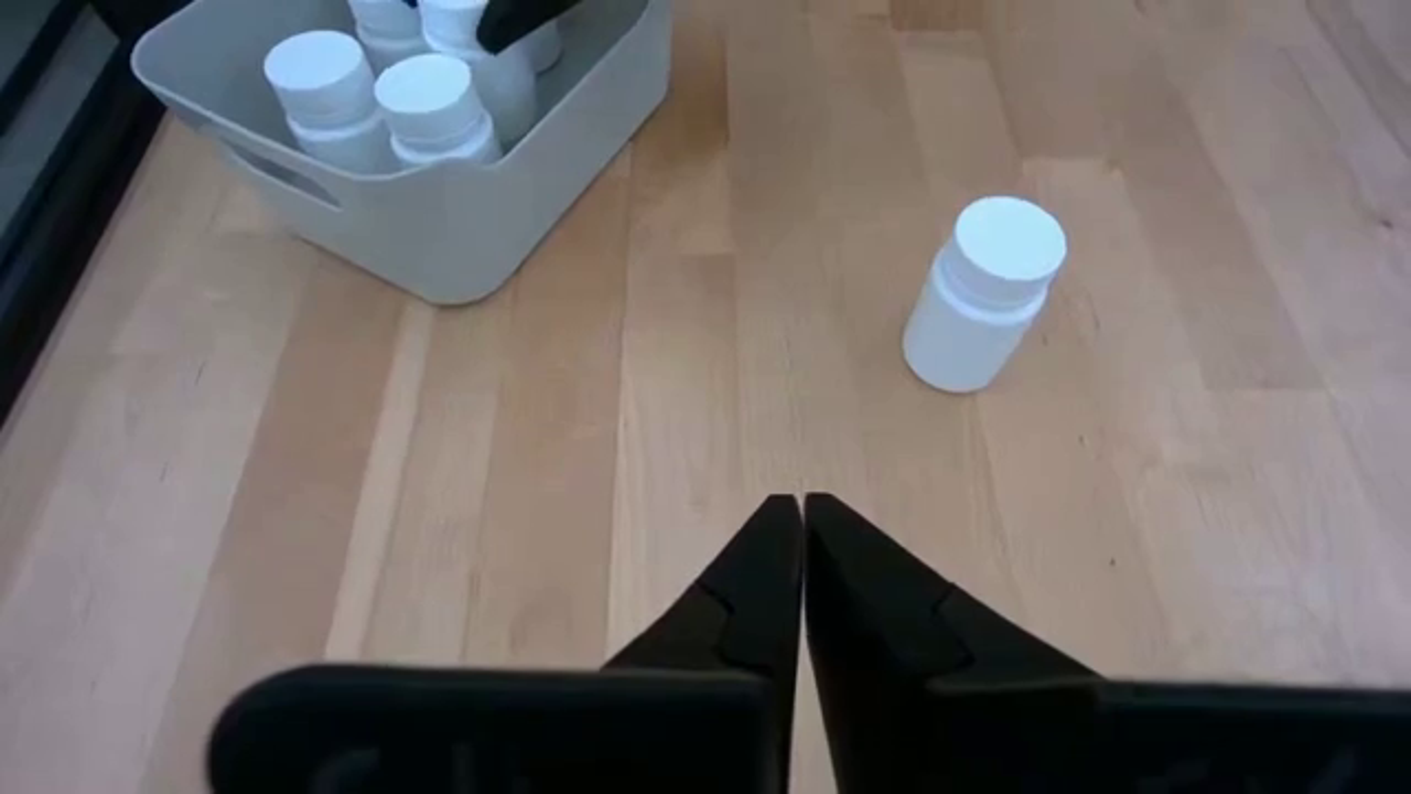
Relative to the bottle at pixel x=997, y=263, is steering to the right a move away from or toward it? toward
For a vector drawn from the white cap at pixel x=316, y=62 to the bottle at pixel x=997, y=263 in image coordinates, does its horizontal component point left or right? right
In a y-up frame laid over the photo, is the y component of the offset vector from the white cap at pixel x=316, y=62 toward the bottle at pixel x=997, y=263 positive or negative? negative
